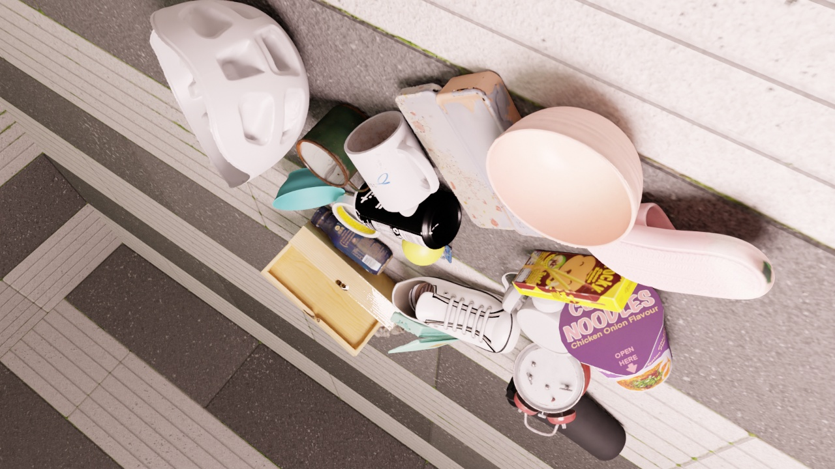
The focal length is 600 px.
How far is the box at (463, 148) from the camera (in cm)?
68.7
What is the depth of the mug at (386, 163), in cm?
74.3
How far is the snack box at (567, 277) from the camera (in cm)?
73.2
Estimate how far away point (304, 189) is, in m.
0.979
